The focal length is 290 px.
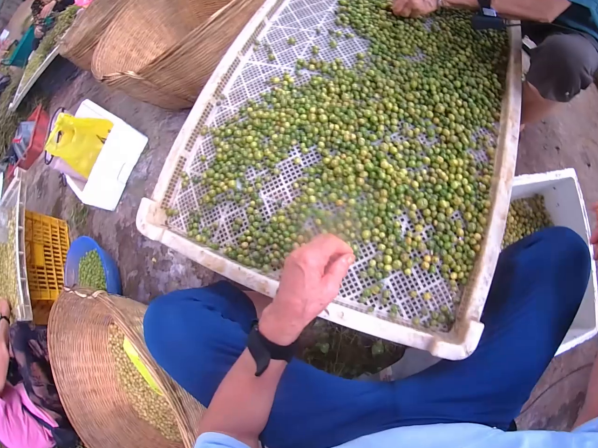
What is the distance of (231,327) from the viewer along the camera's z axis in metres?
0.40

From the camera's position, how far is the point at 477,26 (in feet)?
1.25

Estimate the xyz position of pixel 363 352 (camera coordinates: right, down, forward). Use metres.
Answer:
(0.150, 0.321, 0.650)

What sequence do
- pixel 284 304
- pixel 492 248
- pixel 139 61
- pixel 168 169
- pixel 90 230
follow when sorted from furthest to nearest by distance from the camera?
pixel 90 230, pixel 139 61, pixel 168 169, pixel 492 248, pixel 284 304

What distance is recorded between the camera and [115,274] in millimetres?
823

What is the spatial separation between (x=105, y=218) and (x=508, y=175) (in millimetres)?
1200

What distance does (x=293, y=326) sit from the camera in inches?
11.71

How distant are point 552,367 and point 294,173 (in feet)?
2.95

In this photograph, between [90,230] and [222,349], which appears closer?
[222,349]

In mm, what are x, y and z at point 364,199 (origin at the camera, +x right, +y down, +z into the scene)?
(100, -38, 429)

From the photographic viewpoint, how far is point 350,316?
1.239 feet

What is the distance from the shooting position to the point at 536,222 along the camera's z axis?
564mm

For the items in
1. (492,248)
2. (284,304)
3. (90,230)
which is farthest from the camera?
(90,230)

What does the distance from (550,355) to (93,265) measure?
4.057ft

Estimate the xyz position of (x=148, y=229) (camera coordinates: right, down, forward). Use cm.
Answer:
(-26.5, 1.2, 45.1)

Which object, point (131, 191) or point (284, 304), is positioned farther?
point (131, 191)

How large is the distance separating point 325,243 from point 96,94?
56.83 inches

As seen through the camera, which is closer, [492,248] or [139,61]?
[492,248]

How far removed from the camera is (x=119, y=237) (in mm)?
878

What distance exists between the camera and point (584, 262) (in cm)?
25.6

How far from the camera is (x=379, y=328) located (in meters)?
0.36

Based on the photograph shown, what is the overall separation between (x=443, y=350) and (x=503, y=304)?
105 mm

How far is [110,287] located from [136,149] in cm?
46.6
